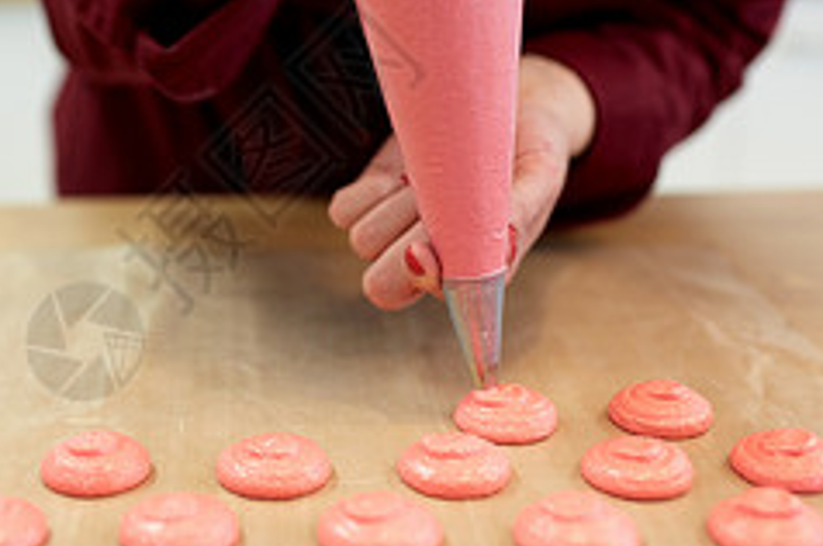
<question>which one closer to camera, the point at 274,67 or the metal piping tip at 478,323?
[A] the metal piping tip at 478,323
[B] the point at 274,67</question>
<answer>[A] the metal piping tip at 478,323</answer>
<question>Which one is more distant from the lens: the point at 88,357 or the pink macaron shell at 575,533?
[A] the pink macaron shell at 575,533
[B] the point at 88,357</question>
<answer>[B] the point at 88,357</answer>
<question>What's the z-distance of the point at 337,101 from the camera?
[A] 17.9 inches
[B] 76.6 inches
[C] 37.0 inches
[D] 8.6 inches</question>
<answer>[C] 37.0 inches</answer>
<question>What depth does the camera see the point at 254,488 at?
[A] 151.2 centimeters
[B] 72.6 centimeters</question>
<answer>[B] 72.6 centimeters</answer>
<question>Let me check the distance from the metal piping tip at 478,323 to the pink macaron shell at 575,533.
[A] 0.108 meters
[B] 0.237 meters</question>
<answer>[A] 0.108 meters</answer>
